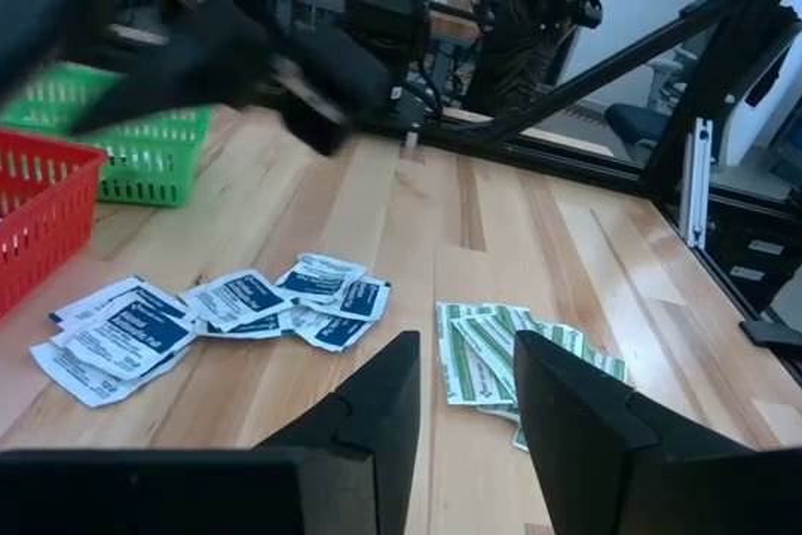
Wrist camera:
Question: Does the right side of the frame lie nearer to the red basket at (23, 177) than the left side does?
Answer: No.

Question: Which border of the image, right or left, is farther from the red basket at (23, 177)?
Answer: Right.

